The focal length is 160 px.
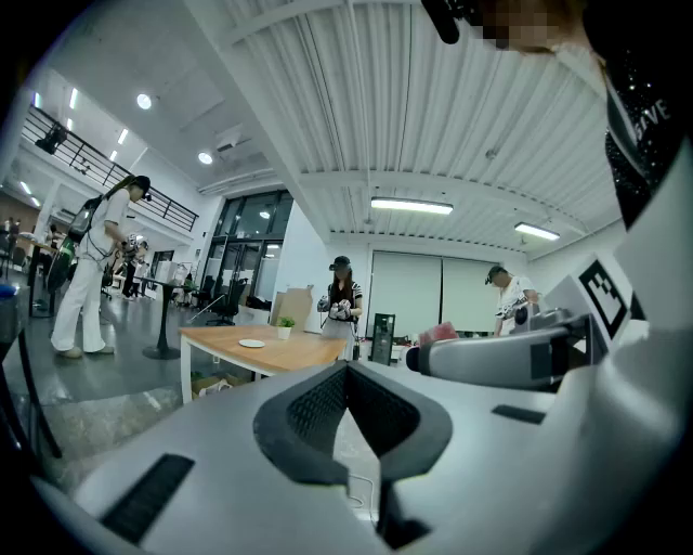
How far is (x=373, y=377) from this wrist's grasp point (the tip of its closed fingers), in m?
0.031

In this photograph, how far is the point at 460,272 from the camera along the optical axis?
3679 mm

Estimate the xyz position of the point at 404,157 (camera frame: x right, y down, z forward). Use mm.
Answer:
(717, -1499, 1698)

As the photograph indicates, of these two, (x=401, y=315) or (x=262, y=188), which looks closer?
(x=401, y=315)

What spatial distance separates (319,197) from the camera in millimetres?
2666

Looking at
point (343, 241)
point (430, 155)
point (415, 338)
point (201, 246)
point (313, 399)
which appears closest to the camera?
point (313, 399)

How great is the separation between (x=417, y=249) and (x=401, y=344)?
2255 mm

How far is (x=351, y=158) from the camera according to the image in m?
1.825

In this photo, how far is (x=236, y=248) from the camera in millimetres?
4762

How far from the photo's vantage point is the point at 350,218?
330.6 cm

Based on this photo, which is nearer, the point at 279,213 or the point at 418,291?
the point at 418,291

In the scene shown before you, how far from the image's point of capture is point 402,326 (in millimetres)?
3637

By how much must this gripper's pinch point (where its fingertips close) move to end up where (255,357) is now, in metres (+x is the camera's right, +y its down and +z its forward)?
(-0.448, 0.326, 0.575)

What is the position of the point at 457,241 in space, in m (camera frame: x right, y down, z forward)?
(2.805, -0.946, 3.630)

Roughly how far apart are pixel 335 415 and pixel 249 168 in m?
6.546

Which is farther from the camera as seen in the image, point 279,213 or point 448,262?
point 279,213

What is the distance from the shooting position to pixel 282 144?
5.071ft

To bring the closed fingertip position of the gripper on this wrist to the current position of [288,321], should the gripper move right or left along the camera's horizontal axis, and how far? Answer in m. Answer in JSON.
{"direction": "left", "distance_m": 0.454}

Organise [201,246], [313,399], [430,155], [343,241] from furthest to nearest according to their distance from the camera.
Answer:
1. [201,246]
2. [343,241]
3. [430,155]
4. [313,399]

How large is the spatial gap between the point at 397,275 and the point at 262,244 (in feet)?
12.969

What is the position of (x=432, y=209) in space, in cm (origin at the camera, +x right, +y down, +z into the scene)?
(125.9, -100.9, 213.5)

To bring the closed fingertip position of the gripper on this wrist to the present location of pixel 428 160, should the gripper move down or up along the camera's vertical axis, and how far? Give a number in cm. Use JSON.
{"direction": "up", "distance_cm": 152.9}

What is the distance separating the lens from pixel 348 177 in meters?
2.045

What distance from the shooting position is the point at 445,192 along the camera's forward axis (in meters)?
2.099

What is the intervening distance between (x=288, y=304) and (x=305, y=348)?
2913 millimetres

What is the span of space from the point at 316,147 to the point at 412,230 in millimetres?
2630

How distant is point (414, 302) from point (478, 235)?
2205 millimetres
